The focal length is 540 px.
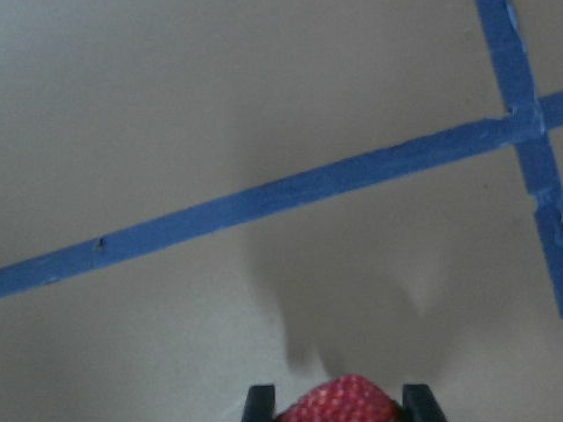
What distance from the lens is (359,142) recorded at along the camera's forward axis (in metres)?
0.164

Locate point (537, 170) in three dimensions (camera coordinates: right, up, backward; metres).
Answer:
(0.075, 0.012, -0.157)

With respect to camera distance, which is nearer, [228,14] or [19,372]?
[228,14]

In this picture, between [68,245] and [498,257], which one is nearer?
[498,257]

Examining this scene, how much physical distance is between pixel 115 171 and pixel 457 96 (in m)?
0.109

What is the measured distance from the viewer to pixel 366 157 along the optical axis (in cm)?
16.4

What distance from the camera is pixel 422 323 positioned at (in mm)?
166

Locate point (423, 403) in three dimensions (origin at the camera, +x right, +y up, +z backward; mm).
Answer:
(37, -51, -141)

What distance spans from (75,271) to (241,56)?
0.089 metres

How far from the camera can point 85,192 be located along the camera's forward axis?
179mm

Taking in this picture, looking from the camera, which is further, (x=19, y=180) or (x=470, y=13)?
(x=19, y=180)

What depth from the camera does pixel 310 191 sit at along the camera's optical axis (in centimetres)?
16.7

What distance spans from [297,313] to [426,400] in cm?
4.8

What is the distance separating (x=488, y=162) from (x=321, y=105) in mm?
52

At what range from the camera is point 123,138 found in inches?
6.89

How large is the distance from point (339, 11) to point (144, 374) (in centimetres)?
13.2

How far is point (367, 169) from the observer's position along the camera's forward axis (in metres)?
0.164

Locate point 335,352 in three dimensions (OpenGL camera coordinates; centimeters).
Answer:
(1.7, -4.5, -17.1)

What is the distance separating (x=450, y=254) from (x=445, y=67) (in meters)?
0.056

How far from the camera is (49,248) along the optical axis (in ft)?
0.599

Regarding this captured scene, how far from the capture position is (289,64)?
16.5 centimetres
